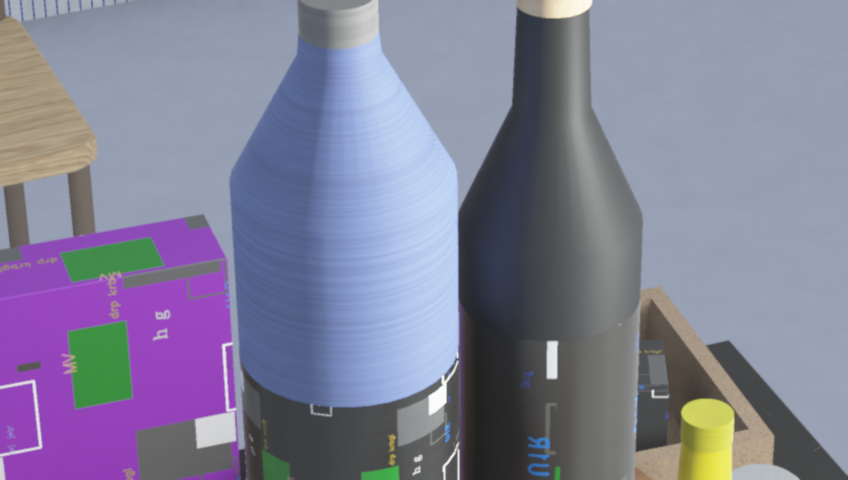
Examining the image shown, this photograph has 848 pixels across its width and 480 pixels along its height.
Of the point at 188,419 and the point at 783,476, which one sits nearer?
the point at 783,476

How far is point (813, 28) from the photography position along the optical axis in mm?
4465

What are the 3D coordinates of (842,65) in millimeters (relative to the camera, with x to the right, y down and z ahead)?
(691, -288, 4346)

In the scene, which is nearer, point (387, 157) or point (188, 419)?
point (387, 157)

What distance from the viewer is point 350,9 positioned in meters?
0.964

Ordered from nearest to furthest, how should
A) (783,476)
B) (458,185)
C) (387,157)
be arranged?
(387,157)
(783,476)
(458,185)

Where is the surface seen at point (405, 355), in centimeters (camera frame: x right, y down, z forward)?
(-0.7, 4.4, 101.4)

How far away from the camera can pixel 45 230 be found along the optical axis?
3.920m

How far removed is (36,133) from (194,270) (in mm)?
1560

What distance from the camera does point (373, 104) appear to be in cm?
97.9

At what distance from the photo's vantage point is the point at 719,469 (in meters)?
1.509

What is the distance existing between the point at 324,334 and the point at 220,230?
2924mm

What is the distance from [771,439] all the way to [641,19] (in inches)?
110.19

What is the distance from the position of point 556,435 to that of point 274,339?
142mm

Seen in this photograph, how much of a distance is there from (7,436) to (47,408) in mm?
32

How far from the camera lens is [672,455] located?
5.698 feet

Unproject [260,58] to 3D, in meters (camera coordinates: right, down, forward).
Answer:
(-0.273, -0.303, 4.396)

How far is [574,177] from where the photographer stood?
104.3cm

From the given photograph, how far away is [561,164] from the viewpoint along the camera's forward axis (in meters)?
1.042

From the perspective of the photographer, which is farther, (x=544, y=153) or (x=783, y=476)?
(x=783, y=476)

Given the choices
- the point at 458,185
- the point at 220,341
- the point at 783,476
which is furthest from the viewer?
the point at 458,185

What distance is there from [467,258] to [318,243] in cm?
10.6

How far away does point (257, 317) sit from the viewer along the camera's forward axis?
101.6cm
